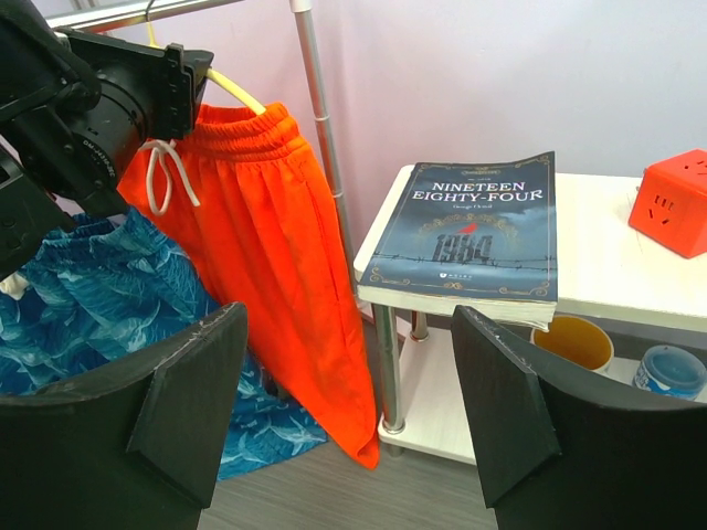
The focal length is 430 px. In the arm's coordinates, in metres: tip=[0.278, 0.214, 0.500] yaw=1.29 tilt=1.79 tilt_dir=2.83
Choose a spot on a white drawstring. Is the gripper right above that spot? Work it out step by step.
White drawstring: at (167, 170)
Where the gripper would land: (379, 481)
Error right in the image ~ -0.200 m
Error up in the image ~ 0.303 m
Image right, in the arm's axes = (cos(yaw), sin(yaw)) = (cos(1.29), sin(1.29)) = (0.277, 0.961)
Image up, in the arm's axes = (-sin(yaw), cos(yaw)) = (-0.961, 0.277)
Move = error right * image right + error up * image up = -0.200 * (0.277, 0.961) + 0.303 * (-0.961, 0.277) = (-0.347, -0.108) m
New position = tip + move = (0.278, 0.214) + (-0.347, -0.108) = (-0.069, 0.106) m
Length of the move = sqrt((-0.347)**2 + (-0.108)**2) = 0.363 m
Lined up (within 0.02 m)? 0.363 >= 0.02, so no
